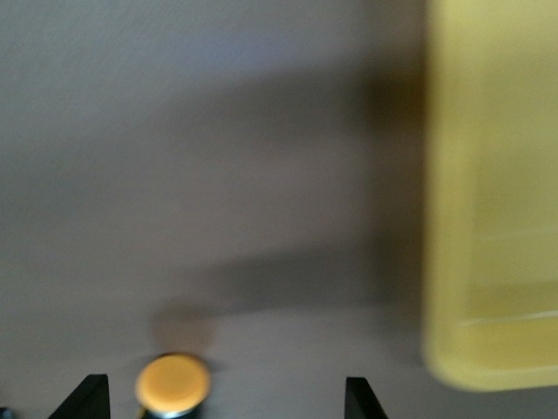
> How about the yellow button at 174,384, does it exceed 7cm across? Answer yes or no.
No.
> What's the depth of the yellow tray at 506,280 in this frame? Tell me briefly.
That's 21.3cm.
